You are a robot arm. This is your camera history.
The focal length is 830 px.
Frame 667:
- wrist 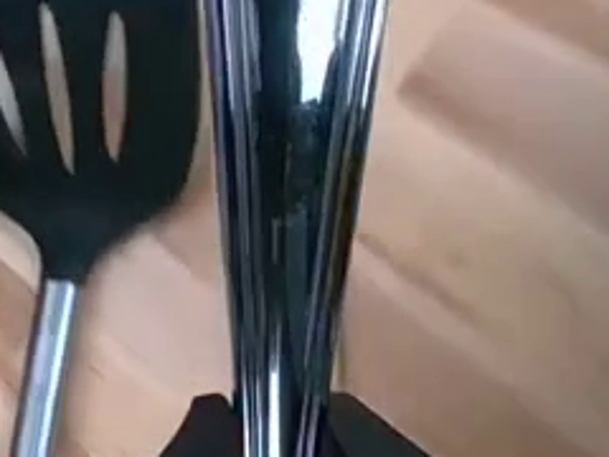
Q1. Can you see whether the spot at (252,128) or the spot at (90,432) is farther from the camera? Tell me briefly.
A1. The farther one is the spot at (90,432).

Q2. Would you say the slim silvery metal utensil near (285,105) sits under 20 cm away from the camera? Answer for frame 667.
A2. yes

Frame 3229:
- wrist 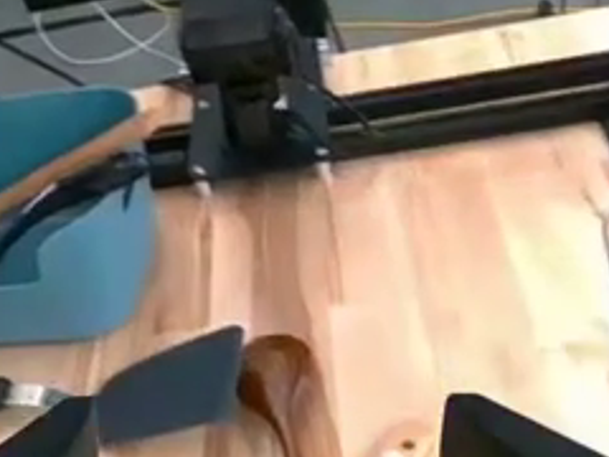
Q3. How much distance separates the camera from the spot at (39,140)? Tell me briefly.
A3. 69.2 cm from the camera.

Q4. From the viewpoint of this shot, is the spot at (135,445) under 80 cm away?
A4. yes

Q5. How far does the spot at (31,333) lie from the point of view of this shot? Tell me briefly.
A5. 59.9 cm from the camera.

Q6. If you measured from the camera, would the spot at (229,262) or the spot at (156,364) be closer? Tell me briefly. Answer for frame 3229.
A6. That's the spot at (156,364).

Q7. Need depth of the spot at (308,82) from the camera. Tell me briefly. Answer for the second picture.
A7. 78.3 cm from the camera.

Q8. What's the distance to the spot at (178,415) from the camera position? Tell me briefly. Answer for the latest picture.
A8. That's 50.3 cm.

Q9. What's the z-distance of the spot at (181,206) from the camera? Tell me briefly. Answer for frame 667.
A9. The camera is 30.5 cm from the spot at (181,206).

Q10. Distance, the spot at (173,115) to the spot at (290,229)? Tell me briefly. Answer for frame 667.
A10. ~19.5 cm

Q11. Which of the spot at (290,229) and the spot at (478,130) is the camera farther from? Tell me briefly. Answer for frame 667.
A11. The farther one is the spot at (478,130).

